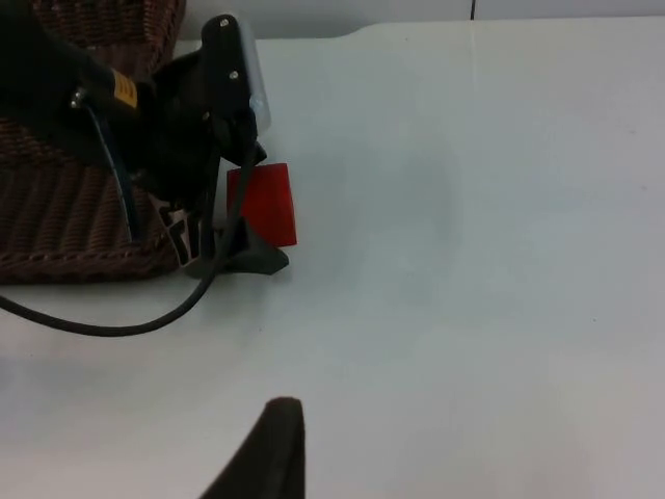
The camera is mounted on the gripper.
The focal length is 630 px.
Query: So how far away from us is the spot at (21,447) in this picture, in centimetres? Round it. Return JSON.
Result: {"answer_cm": 42}
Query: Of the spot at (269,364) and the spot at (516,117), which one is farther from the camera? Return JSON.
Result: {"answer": "spot at (516,117)"}
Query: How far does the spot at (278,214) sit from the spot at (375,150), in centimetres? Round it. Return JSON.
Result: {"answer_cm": 15}
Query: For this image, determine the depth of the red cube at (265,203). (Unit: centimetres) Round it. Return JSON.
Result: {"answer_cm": 48}
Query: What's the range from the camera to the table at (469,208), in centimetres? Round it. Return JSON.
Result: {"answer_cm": 53}
